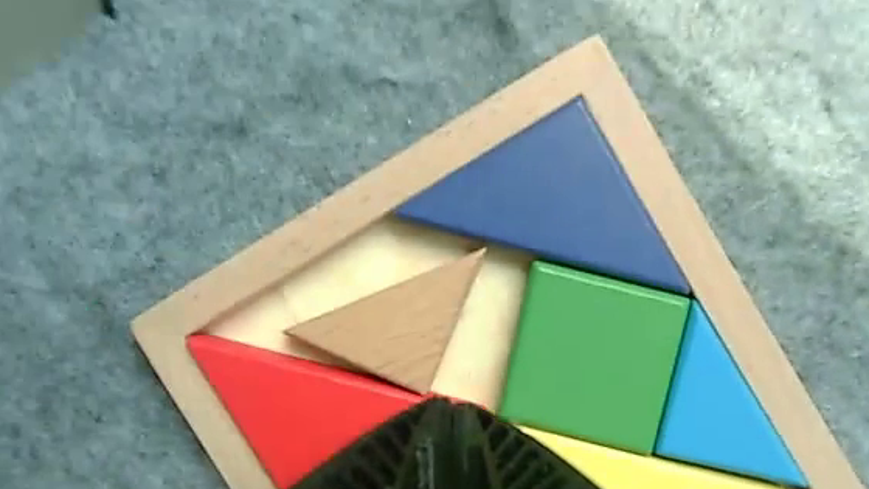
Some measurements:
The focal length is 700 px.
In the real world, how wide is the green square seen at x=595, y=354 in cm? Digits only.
3.4

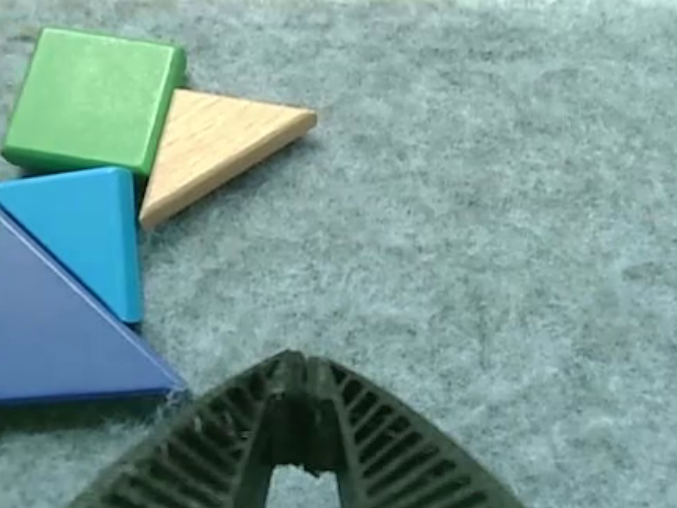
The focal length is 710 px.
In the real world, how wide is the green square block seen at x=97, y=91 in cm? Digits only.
3.5

